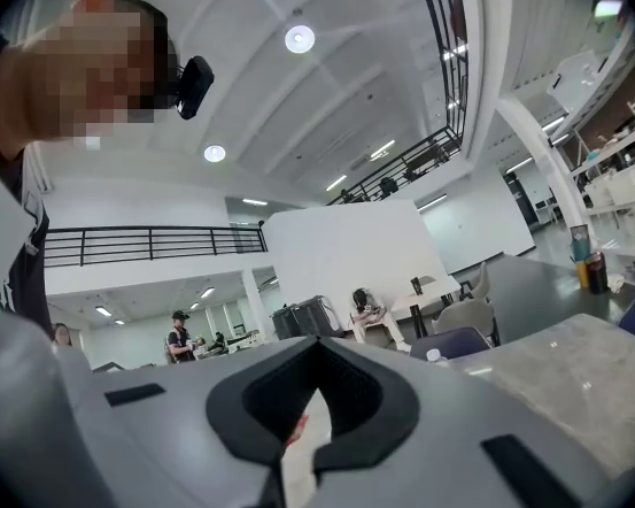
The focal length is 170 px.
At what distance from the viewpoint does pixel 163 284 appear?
10.034ft

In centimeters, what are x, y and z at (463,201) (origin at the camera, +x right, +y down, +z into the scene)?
(422.6, -153.2, 401.4)

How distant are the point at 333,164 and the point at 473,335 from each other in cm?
782.4

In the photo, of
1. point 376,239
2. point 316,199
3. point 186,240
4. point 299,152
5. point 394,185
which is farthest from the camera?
point 316,199

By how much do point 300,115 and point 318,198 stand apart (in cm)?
442.5

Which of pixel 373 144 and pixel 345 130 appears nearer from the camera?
pixel 345 130

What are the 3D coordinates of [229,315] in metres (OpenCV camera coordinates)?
(-4.392, 3.037, 7.833)

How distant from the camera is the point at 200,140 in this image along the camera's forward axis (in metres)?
4.040

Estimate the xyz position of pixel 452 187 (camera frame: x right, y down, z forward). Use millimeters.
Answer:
(4002, -1973, 4153)

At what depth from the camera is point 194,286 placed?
4.075m

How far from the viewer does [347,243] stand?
3.494m

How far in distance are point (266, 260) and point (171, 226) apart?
2.662 metres

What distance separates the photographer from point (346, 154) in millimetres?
6665

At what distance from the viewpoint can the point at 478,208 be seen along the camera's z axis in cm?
375.9

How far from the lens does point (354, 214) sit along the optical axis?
3.360m

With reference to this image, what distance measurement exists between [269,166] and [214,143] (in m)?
2.208

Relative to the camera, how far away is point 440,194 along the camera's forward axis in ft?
14.270

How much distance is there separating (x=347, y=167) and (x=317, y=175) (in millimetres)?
1448

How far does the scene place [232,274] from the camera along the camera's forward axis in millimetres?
4252

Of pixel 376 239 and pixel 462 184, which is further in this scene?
pixel 462 184

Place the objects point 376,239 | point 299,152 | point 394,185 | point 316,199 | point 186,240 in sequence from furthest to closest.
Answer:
point 316,199 > point 299,152 > point 394,185 > point 186,240 > point 376,239

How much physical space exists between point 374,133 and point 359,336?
23.448ft

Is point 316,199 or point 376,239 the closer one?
point 376,239
